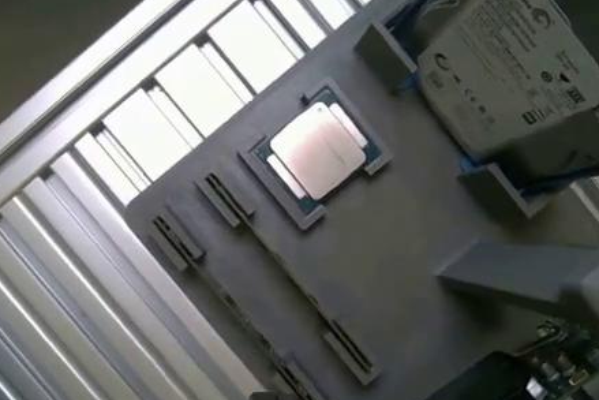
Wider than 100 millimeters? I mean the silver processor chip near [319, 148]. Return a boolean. false
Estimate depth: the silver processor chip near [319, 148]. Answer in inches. ~11.5 inches
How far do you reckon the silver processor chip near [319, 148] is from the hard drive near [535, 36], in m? ~0.116 meters
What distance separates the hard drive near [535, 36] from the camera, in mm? ~197 millimeters
